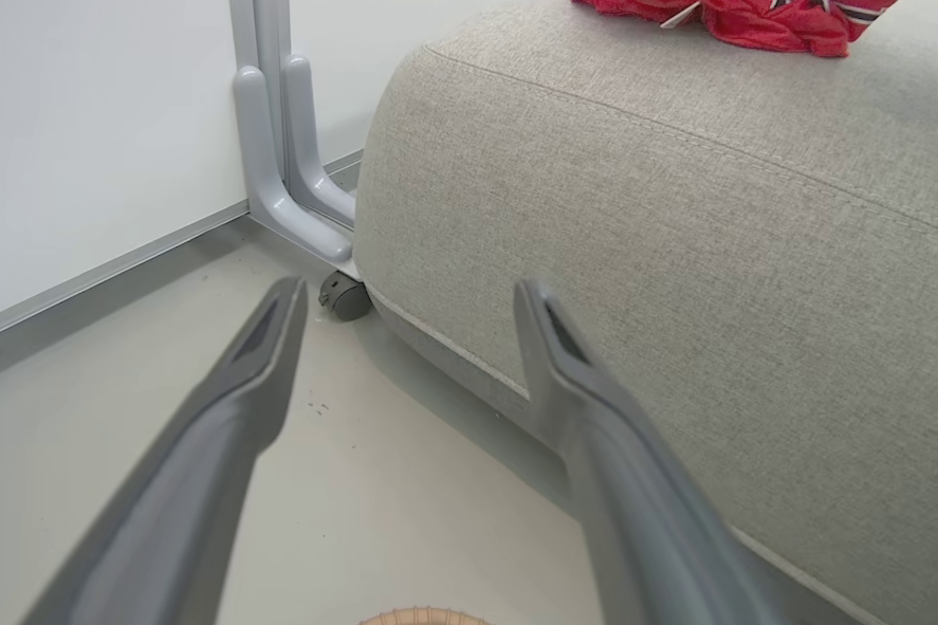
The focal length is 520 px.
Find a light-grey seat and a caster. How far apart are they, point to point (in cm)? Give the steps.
Light-grey seat: at (787, 216), depth ≈ 25.1 cm
Caster: at (345, 297), depth ≈ 58.2 cm
Difference in the image plane ≈ 25.6 cm
Depth difference = 58.2 - 25.1 = 33.1 cm
Straight-line distance = √(difference in the image plane² + depth difference²) = √(25.6² + 33.1²) = 41.8 cm
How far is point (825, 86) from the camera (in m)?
0.283
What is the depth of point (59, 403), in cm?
48.7
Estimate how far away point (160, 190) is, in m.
0.545
